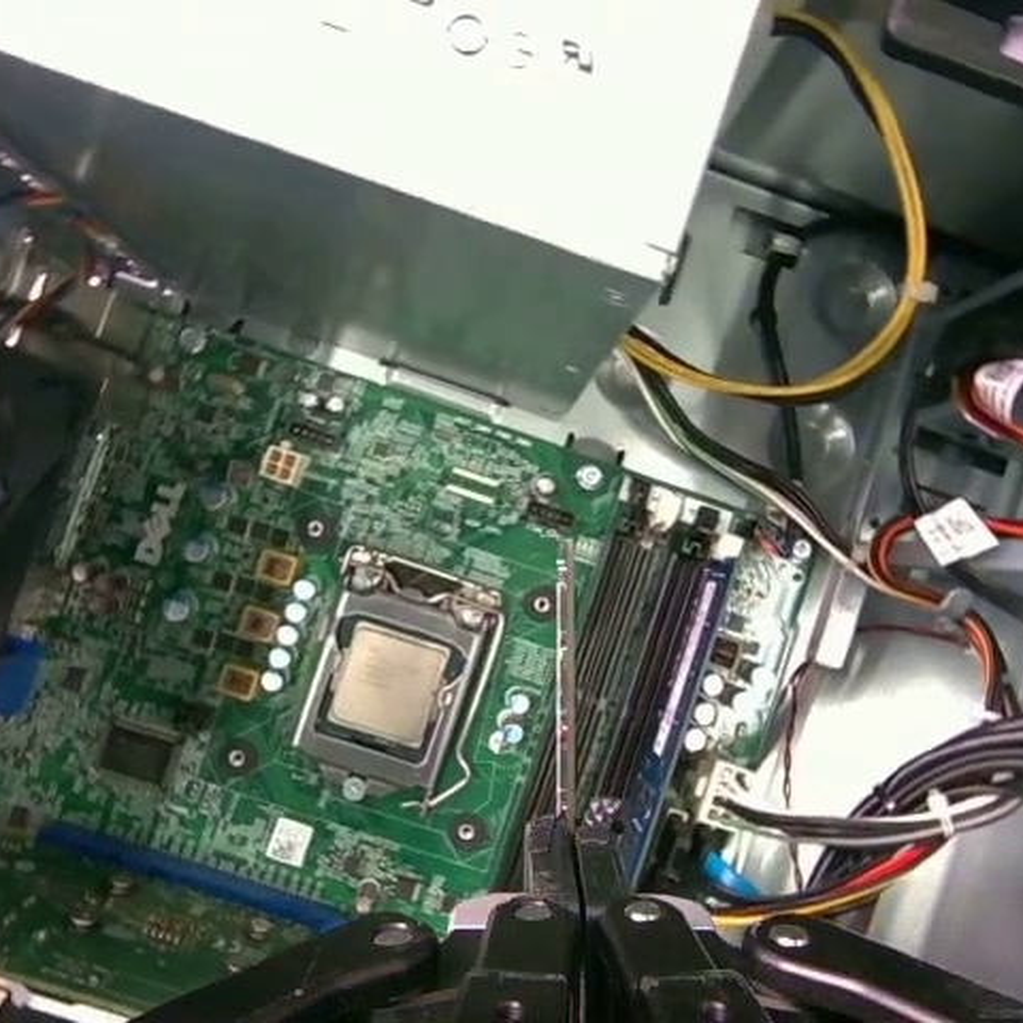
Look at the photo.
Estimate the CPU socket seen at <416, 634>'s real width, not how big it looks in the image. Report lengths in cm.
4.9 centimeters
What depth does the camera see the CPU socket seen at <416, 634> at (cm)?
26.0 centimeters
